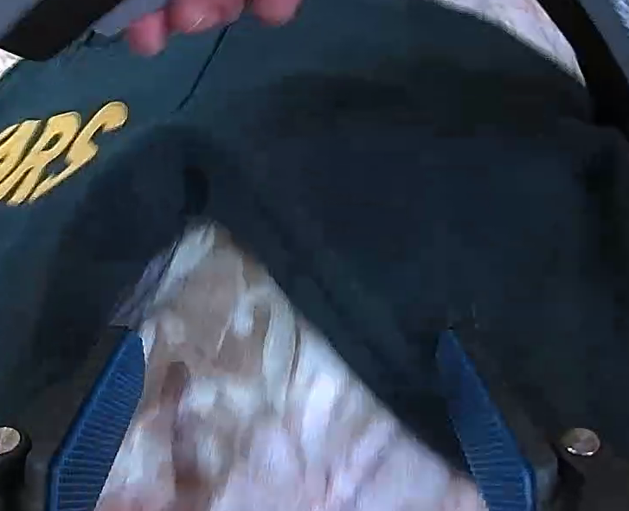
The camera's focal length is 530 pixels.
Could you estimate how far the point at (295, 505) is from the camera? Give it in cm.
12.0 centimeters.
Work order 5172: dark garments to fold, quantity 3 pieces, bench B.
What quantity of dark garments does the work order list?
3 pieces
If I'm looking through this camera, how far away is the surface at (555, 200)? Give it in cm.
14.8 centimeters.
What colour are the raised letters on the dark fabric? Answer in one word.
Yellow
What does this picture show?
A gripper with blue ridged jaw pads is over a dark garment with yellow lettering, which lies on a pale patterned surface, with a person's fingertips at the top.
